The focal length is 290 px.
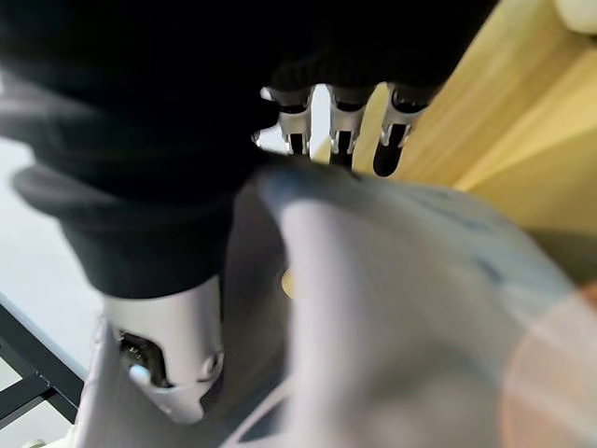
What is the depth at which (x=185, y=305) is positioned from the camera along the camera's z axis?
65 millimetres

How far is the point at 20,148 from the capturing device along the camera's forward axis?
26.6 centimetres

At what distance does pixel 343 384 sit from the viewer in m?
0.066

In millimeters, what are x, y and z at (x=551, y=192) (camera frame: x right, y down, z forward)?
(116, -19, 126)

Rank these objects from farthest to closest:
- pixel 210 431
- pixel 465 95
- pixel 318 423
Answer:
1. pixel 465 95
2. pixel 210 431
3. pixel 318 423

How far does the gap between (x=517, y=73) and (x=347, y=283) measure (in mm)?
133

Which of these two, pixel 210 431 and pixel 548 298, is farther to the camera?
pixel 210 431

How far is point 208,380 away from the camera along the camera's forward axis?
0.080 metres

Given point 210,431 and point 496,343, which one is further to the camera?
point 210,431

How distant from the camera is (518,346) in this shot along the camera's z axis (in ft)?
0.261

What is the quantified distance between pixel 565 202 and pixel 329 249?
12.5 centimetres

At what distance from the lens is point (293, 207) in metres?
0.068

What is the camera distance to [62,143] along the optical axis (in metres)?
0.047

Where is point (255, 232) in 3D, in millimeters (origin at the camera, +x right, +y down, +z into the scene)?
(-10, -1, 104)

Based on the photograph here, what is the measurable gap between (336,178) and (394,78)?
2.9 cm

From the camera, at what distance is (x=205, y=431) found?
0.109 m

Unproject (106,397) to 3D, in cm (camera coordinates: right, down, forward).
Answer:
(-4.3, 3.9, 7.1)

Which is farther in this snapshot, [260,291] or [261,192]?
[260,291]

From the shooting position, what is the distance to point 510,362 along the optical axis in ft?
0.255

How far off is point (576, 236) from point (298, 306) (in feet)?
0.414

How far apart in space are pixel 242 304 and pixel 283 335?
2.1cm

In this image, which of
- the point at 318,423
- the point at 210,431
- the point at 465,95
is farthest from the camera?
the point at 465,95

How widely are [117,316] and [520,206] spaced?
6.07 inches
